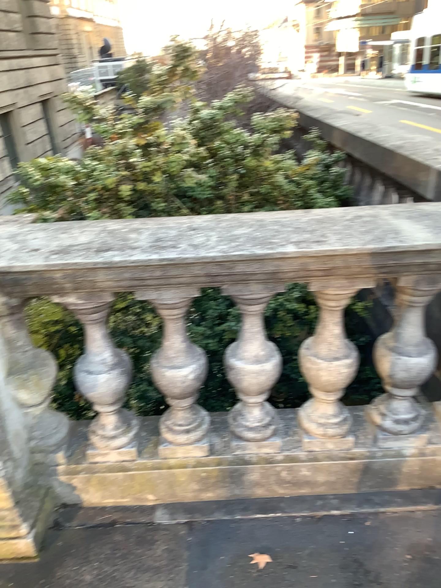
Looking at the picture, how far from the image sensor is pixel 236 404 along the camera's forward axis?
189cm

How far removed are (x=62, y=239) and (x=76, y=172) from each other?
0.85 metres

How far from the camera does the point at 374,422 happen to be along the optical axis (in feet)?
5.97

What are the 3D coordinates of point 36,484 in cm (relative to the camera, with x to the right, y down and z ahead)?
(-66, 71, 176)

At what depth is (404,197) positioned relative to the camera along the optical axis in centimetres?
299

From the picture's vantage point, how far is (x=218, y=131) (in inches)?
111

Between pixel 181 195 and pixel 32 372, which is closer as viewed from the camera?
pixel 32 372

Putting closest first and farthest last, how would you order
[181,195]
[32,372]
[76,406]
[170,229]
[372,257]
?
[372,257] < [170,229] < [32,372] < [76,406] < [181,195]

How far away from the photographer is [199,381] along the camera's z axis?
5.72ft

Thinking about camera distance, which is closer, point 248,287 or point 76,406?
point 248,287

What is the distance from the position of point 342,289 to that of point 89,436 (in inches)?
42.6

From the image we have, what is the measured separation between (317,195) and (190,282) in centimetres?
192

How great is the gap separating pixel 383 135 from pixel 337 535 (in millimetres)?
2297

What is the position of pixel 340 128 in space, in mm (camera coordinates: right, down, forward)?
(876, -1156, 3539)

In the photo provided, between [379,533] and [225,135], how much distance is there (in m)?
2.13

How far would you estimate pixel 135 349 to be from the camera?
2600 millimetres

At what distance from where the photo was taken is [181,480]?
6.07 feet

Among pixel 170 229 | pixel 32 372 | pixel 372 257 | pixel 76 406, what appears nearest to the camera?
pixel 372 257

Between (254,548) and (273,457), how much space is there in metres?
0.31

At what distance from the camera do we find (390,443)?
1806 mm

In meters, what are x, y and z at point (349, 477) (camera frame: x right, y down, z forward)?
(0.49, 0.72, 1.85)

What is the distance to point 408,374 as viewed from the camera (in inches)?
67.2
